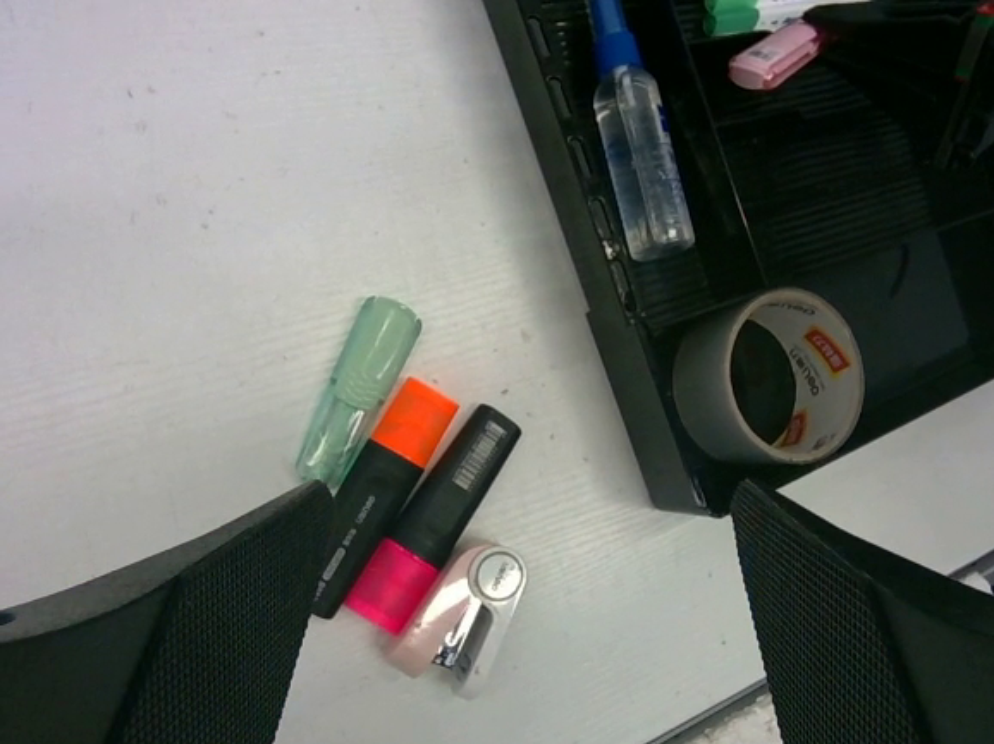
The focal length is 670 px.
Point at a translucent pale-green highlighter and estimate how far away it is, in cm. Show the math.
Pixel: (384, 334)
Opposite edges: (329, 380), (383, 405)
Size in the image = sqrt((383 - 329)**2 + (405 - 380)**2) = 60 px
Physical size ~ 2.4 cm
Depth = focal length * physical size / size in the image = 670 * 2.4 / 60 = 26.8 cm
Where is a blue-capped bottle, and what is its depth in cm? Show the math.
Pixel: (631, 121)
Opposite edges: (600, 135), (665, 119)
Size in the image = sqrt((665 - 600)**2 + (135 - 119)**2) = 67 px
Physical size ~ 3.2 cm
Depth = focal length * physical size / size in the image = 670 * 3.2 / 67 = 32.0 cm
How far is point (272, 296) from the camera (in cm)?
28.2
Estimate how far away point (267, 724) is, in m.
0.118
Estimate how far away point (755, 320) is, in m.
0.366
